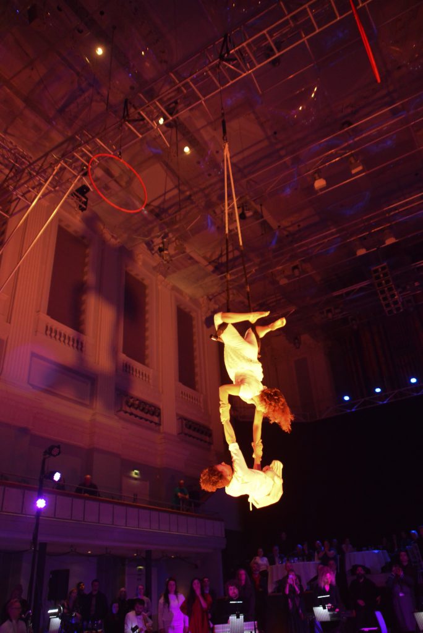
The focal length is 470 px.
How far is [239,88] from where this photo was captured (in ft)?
32.6

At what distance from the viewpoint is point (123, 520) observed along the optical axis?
9250mm

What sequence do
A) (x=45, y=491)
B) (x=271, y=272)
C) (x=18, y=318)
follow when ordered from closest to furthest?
(x=45, y=491), (x=18, y=318), (x=271, y=272)

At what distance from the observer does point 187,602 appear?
6.91 m

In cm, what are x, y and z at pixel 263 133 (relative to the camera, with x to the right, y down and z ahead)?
(121, -427, 1101)

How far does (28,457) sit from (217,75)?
27.6 feet

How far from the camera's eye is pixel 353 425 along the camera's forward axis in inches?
556

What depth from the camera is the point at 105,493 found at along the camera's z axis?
10.3 m

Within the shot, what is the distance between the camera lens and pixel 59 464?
10000 mm

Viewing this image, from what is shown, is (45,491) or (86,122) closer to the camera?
(45,491)

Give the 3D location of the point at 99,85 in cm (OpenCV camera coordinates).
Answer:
(-232, -477, 973)

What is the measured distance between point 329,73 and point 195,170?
149 inches

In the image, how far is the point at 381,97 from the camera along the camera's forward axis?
10180 millimetres

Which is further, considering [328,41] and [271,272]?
[271,272]

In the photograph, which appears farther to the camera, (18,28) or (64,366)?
(64,366)

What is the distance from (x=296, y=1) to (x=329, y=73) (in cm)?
201

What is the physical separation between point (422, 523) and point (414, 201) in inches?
340

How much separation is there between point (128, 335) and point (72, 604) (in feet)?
21.8

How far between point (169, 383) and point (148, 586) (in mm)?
5259

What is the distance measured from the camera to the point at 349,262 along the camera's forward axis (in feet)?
49.7

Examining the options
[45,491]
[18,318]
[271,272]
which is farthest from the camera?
[271,272]

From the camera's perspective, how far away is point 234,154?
38.0 ft

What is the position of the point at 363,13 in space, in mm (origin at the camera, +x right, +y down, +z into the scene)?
(2815, -5602, 8711)
